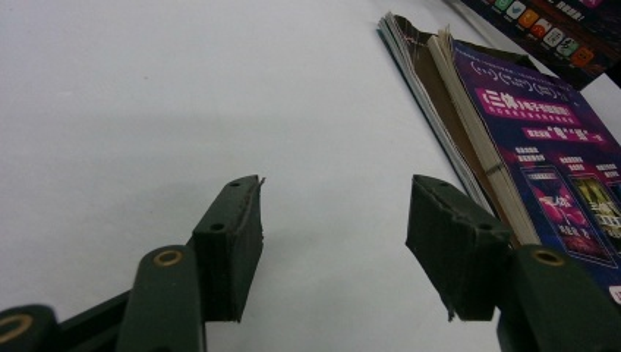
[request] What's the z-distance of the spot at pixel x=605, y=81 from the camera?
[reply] Looks like 437 millimeters.
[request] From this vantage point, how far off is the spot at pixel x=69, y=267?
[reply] The spot at pixel x=69, y=267 sits about 98 millimeters away.
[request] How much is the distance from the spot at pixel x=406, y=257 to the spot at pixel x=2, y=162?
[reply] Best guess: 160 millimeters.
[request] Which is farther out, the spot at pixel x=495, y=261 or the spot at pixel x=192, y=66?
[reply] Farther: the spot at pixel x=192, y=66
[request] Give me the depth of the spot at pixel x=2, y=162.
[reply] 106 millimeters, roughly.
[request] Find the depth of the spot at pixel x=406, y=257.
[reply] Somewhere near 149 millimeters.
